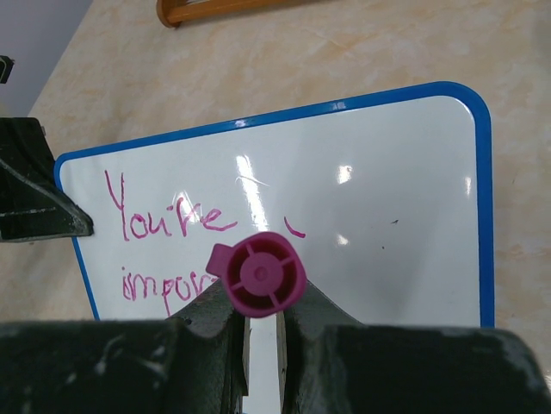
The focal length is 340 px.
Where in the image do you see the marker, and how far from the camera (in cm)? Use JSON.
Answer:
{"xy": [261, 274], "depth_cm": 7.5}

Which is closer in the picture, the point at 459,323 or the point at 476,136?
the point at 476,136

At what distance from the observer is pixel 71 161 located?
25.8 centimetres

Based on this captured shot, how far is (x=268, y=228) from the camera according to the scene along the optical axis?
0.200 metres

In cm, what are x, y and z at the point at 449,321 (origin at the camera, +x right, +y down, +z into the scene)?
(8.8, 5.6, 17.0)

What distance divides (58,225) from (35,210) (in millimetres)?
22

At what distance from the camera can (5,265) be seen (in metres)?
0.479

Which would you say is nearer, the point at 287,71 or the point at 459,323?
the point at 459,323

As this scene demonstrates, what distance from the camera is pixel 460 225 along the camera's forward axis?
0.156 m

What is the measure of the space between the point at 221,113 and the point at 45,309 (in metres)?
0.327

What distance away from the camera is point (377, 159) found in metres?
0.164

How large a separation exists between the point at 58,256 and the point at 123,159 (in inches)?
11.29

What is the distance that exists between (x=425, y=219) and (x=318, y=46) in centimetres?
29.1

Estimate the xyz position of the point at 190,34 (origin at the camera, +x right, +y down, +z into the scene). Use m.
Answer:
(-0.124, -0.255, 0.488)

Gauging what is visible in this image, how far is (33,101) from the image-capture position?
0.656 m

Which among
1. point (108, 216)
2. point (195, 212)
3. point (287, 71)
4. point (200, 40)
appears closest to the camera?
point (195, 212)

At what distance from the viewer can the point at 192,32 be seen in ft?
1.603

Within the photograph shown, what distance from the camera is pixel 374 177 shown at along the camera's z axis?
16.7 cm
